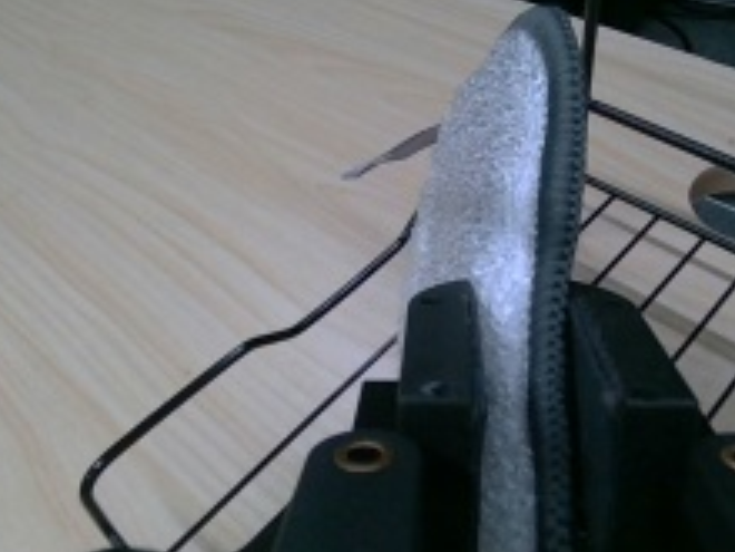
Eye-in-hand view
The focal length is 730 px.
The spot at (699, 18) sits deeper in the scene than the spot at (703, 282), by 122.4 cm.
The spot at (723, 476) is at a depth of 6.3 cm.
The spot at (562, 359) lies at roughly 9.0 cm from the camera.
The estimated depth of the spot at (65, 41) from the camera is 46.0 cm.
